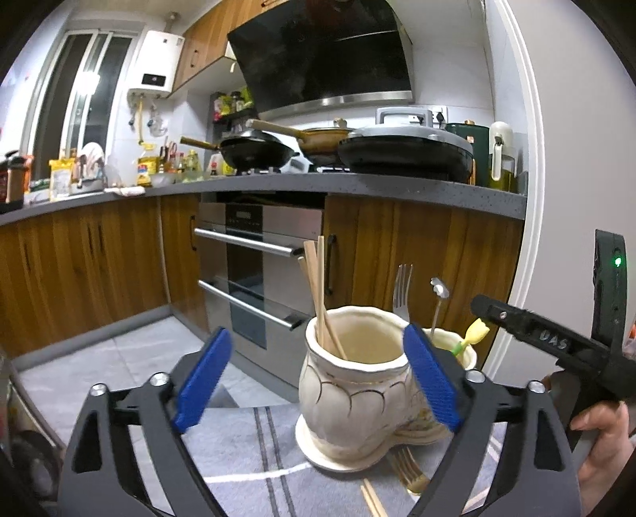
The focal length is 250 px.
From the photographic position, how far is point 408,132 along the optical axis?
39.6cm

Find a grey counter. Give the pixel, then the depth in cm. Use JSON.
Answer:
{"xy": [357, 183], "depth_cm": 48.4}

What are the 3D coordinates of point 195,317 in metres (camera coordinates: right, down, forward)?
(-0.627, 0.278, 1.117)

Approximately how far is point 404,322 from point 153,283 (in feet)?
4.73

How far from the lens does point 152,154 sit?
1.32m

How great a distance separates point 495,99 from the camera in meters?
0.61

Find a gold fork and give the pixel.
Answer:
(409,469)

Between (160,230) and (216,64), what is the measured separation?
1.03 metres

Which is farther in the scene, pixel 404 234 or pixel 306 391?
pixel 404 234

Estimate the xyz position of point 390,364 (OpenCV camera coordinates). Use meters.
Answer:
(0.046, 0.064, 0.140)

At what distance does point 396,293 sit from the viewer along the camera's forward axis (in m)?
0.24

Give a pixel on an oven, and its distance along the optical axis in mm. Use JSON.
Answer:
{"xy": [258, 270], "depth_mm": 750}

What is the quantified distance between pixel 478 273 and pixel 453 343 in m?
0.26

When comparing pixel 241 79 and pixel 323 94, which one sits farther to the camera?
pixel 241 79

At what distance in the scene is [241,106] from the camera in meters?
1.25

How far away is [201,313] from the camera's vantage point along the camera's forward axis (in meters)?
1.06

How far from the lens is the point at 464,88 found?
702mm

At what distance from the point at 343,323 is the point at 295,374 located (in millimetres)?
658

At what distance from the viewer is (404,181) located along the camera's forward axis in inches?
16.91

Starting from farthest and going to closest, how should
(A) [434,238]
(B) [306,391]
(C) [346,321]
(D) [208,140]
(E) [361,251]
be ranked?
(D) [208,140] → (E) [361,251] → (A) [434,238] → (C) [346,321] → (B) [306,391]
